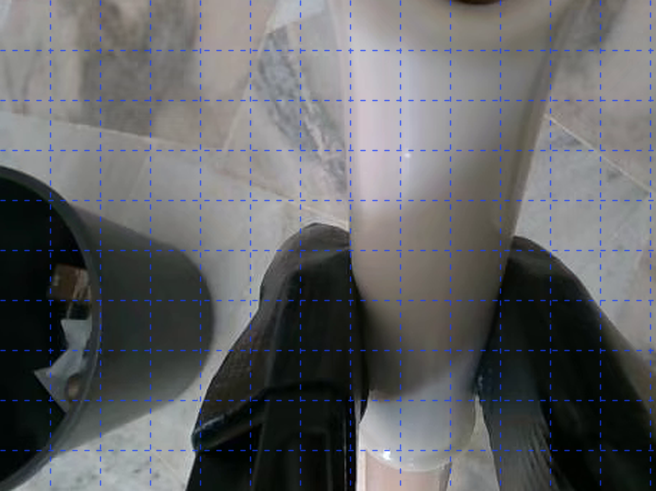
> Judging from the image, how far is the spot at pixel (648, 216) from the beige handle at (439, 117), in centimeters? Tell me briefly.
Estimated: 70.0 cm.
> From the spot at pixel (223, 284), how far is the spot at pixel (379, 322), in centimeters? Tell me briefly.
It comes to 70.8 cm.
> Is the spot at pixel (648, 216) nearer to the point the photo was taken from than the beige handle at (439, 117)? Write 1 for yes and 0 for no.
0
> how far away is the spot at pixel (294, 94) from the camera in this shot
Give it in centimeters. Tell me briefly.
I'd say 78.4 cm.
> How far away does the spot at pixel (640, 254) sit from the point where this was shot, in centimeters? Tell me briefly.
That's 65.4 cm.
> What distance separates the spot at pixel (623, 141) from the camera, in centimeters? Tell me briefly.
Estimated at 66.8 cm.
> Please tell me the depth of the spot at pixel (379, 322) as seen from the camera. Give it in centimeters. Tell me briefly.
Estimated at 8.0 cm.
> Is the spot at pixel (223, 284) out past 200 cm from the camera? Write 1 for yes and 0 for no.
0
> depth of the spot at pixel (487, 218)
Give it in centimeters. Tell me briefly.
6.9 cm from the camera.
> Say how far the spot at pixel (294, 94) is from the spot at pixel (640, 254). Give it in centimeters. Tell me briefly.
About 48.0 cm, straight-line.
